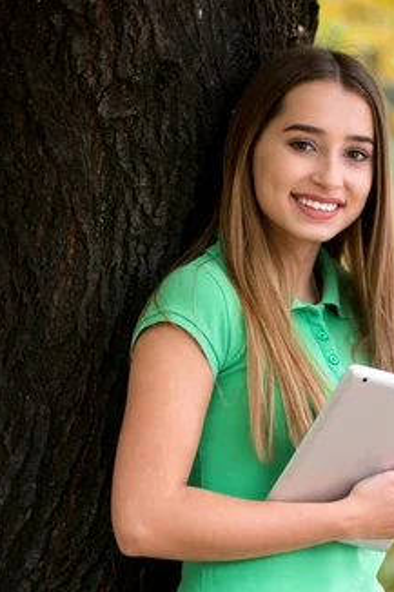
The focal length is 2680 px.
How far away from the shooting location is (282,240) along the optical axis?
4.61 metres

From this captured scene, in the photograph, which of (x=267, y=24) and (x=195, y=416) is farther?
(x=267, y=24)

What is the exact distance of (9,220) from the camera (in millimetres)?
4466

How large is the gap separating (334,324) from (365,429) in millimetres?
664

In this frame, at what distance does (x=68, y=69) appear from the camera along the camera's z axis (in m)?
4.43

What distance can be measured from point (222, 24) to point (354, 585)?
102 cm

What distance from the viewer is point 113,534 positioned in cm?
461

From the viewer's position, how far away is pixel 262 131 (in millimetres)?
4508

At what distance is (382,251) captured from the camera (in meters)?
4.77

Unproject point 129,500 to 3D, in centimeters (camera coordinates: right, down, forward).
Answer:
(-10, 31, 404)

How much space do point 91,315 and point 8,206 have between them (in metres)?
0.23

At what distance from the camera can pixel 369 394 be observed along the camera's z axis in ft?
13.0

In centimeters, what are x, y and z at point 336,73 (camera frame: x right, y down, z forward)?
(24, -37, 453)

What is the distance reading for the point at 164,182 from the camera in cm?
461

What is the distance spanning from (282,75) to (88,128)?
1.11 ft

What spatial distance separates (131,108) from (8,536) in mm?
751

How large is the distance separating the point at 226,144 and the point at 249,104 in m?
0.10

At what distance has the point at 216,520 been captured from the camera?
4.02m

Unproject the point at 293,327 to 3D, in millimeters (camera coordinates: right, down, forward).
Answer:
(157, 52, 4363)
